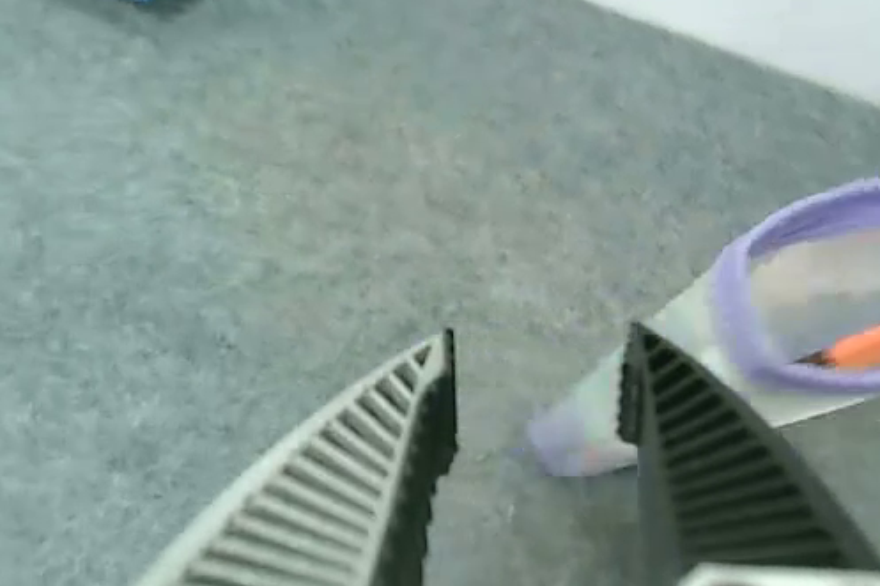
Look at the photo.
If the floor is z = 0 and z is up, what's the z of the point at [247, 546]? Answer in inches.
about 9.4 in

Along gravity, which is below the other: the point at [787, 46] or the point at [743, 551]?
the point at [787, 46]

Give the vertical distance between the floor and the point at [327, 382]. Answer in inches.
about 0.0 in

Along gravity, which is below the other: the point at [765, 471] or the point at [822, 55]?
the point at [822, 55]

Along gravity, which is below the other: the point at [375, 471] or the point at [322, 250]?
the point at [322, 250]

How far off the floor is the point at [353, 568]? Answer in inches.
about 9.6 in

